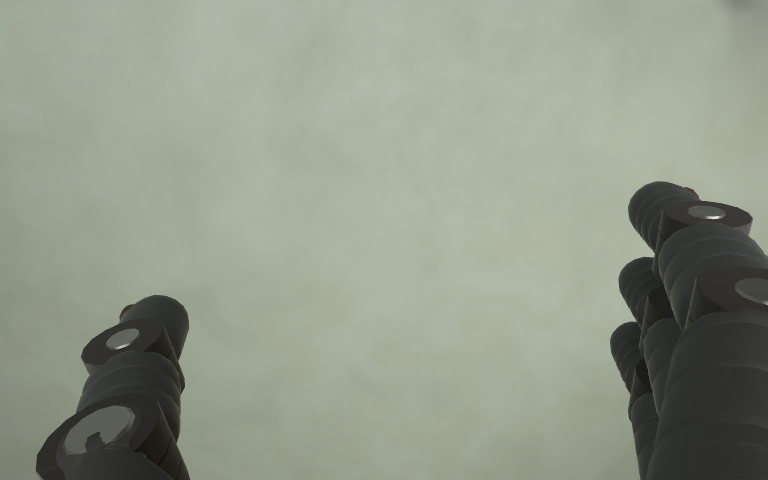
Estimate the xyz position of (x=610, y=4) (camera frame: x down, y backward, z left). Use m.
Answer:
(-0.574, -1.064, -0.552)

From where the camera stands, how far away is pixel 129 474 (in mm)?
74

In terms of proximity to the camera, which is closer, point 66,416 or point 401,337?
point 401,337

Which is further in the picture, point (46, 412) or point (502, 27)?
point (46, 412)

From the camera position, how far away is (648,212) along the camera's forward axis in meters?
0.109

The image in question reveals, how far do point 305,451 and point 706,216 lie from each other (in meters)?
1.902

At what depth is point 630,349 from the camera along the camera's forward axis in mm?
129

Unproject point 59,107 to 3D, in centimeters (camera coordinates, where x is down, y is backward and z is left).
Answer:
(-36.2, -119.4, 88.7)

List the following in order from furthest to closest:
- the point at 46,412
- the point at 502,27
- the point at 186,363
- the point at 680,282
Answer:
the point at 46,412
the point at 186,363
the point at 502,27
the point at 680,282

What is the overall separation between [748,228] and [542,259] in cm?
134.3

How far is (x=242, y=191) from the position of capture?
128.7 cm

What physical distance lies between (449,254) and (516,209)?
242 millimetres

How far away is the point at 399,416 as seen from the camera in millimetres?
1658

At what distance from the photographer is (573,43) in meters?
1.102

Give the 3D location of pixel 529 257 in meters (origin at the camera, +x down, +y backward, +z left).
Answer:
(0.055, -1.361, -0.454)

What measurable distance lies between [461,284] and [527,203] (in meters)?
0.328

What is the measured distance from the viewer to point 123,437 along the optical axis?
0.081 metres

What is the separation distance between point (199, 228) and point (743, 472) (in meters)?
1.432

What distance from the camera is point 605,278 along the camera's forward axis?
4.553 feet

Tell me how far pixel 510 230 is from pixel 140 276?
1.187 m

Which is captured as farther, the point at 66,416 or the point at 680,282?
the point at 66,416

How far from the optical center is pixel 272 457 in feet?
5.800

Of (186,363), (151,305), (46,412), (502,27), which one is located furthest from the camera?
(46,412)
